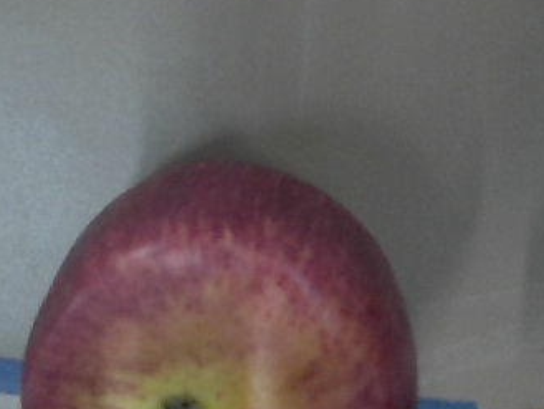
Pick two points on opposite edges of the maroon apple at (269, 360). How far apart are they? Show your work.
Actual size ≈ 6.7 cm
Endpoints: (25, 360), (414, 360)
Apparent size = 414 − 25 = 389 px
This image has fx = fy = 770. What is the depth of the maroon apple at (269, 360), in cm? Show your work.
Distance from the camera = focal length × actual size ÷ apparent size = 770 × 6.7 ÷ 389 = 13.3 cm
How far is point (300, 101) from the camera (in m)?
0.175
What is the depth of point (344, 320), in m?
0.122
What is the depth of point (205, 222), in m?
0.127
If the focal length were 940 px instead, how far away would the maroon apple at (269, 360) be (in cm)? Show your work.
Distance from the camera = focal length × actual size ÷ apparent size = 940 × 6.7 ÷ 389 = 16.2 cm
